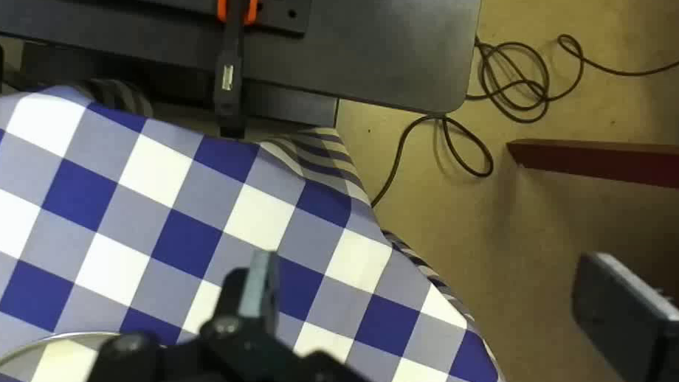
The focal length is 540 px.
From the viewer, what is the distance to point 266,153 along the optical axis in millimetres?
428

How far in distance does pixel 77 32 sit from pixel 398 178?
879 millimetres

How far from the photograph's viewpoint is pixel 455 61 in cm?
44.9

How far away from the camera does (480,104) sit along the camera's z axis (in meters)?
1.238

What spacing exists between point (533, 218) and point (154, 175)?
103.2 centimetres

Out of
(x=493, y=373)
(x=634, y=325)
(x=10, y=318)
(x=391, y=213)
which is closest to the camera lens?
(x=634, y=325)

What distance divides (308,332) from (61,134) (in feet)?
0.792

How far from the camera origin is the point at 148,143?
0.409m

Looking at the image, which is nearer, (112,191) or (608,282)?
(608,282)

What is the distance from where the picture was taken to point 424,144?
1217mm

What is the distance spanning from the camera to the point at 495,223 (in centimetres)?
124.2

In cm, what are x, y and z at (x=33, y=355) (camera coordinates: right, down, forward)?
(-22.8, 12.3, 39.3)

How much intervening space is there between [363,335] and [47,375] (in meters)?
0.243

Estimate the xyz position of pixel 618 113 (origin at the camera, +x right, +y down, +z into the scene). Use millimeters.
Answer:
(647, -179, 1290)

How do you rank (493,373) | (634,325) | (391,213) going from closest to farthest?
(634,325)
(493,373)
(391,213)

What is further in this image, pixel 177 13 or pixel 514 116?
pixel 514 116

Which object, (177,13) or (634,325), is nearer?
(634,325)

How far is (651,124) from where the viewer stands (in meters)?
1.303

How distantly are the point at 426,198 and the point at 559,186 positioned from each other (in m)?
0.316

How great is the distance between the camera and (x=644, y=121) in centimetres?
130.0

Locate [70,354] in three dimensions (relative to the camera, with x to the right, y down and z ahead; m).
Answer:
(-0.203, 0.123, 0.398)

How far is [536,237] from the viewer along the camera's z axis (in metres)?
1.258

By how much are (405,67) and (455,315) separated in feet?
0.681
